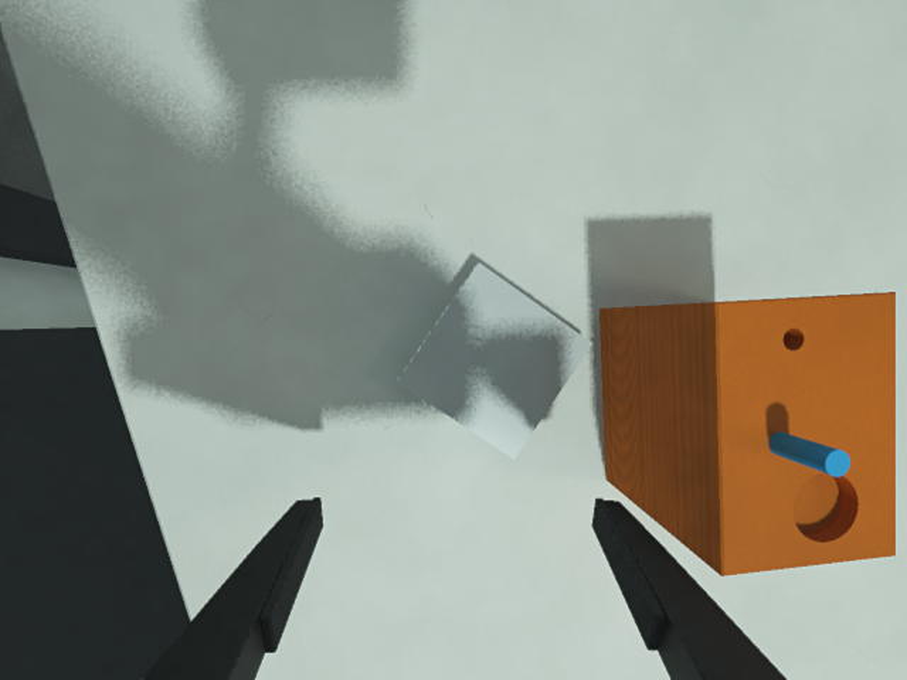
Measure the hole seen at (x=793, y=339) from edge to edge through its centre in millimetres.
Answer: 6 millimeters.
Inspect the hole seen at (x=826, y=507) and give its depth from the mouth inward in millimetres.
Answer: 5 millimeters.
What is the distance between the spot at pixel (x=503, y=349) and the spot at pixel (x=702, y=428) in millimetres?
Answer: 67 millimeters.
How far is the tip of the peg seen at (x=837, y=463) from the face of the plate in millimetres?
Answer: 15 millimeters.
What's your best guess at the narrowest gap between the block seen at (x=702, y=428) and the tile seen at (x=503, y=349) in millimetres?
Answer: 7 millimeters.
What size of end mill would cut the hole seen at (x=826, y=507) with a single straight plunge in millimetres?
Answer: 18 millimeters.
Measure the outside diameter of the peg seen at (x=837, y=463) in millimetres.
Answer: 6 millimeters.
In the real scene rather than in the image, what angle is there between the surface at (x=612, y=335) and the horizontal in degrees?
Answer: 90 deg.
